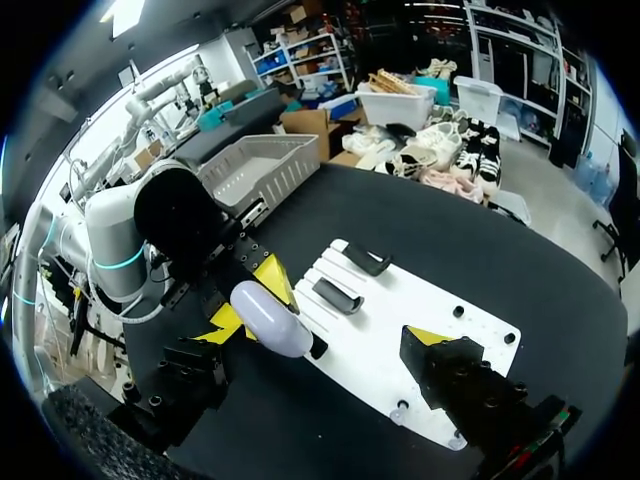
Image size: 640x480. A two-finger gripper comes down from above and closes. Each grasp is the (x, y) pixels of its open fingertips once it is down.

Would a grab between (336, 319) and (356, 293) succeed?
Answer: Yes

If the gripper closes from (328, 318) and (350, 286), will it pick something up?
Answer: Yes

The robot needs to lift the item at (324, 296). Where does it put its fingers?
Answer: [[329, 316], [350, 288]]

